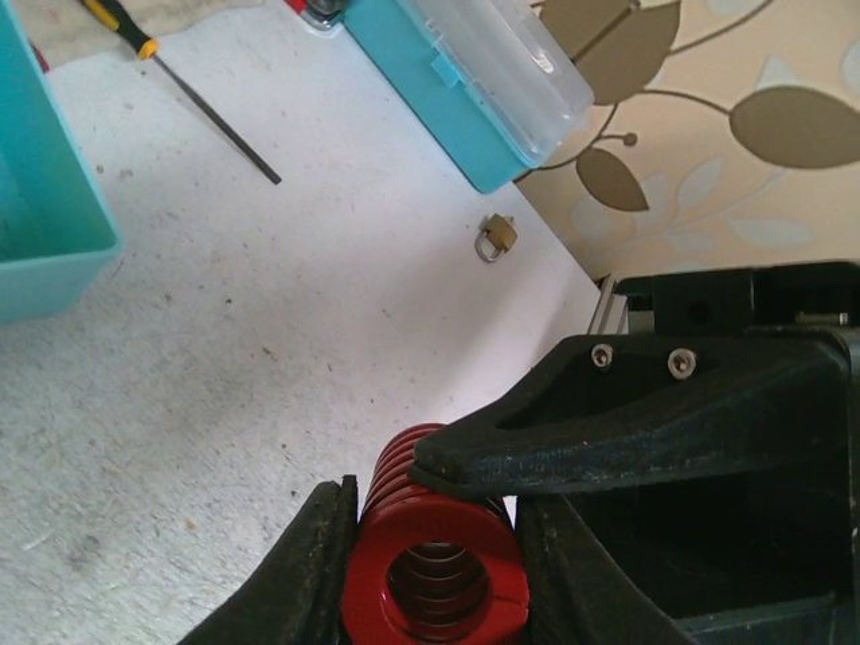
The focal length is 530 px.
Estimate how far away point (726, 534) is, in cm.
11.0
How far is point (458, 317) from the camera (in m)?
0.484
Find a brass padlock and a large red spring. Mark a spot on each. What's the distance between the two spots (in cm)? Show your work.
Brass padlock: at (497, 234), depth ≈ 55.8 cm
Large red spring: at (437, 574), depth ≈ 9.4 cm
Difference in the image plane ≈ 15.8 cm
Depth difference = 55.8 − 9.4 = 46.4 cm
Total distance = √(difference in the image plane² + depth difference²) = √(15.8² + 46.4²) = 49.0 cm
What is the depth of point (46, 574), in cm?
22.5
